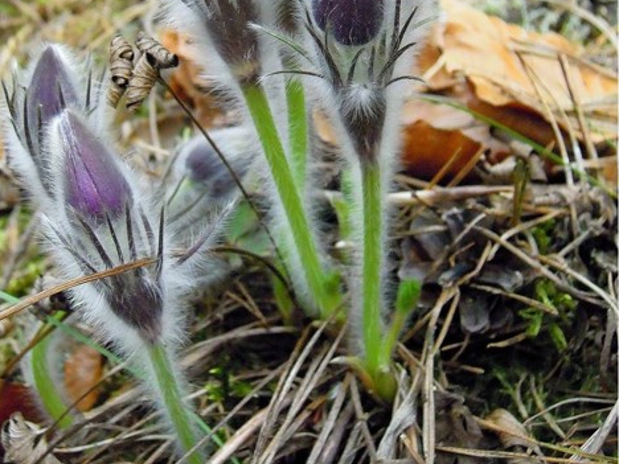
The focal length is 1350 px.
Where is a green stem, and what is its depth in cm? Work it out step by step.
Position in the image: (292, 208)
Edge pixels: (253, 86), (327, 316)
Size in pixels = √((327 − 253)² + (316 − 86)²) = 242 px
Physical size ≈ 6.7 cm
Distance = focal length × physical size / size in pixels = 1350 × 6.7 / 242 = 37.4 cm
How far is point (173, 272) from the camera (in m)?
0.36
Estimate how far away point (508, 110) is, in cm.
44.8
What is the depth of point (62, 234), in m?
0.35
